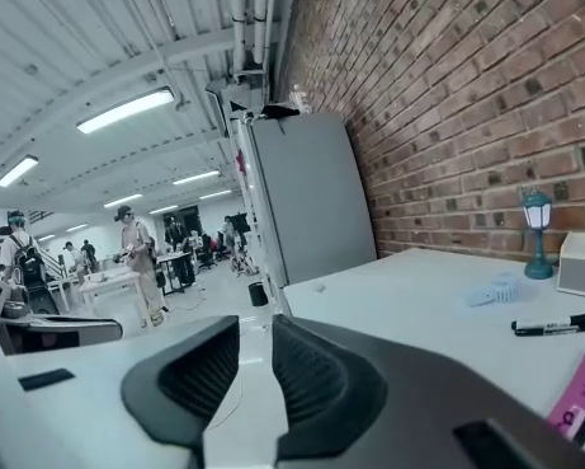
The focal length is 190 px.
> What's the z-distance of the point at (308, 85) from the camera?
49.1 in.
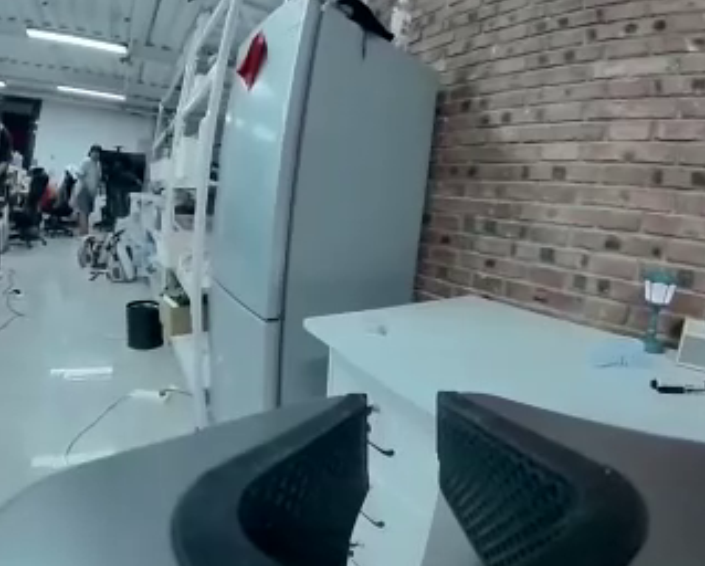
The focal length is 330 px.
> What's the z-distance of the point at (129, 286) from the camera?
125.8 in.
